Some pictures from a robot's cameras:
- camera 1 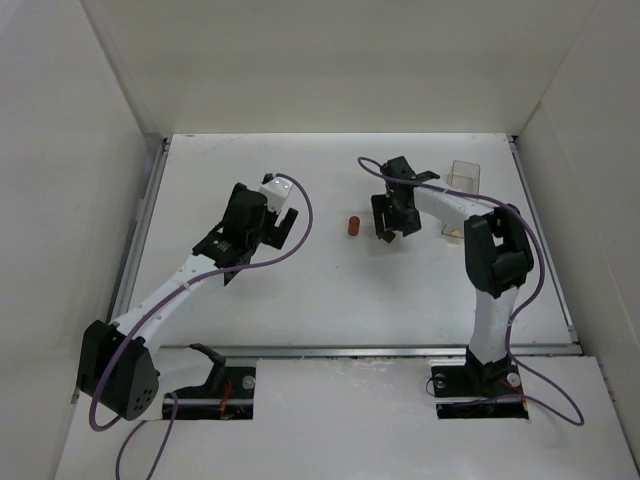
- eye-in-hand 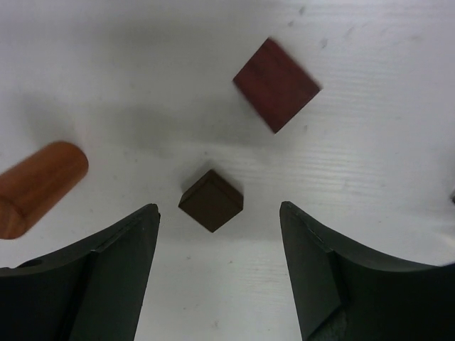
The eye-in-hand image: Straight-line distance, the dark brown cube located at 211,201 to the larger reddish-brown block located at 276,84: three inches.
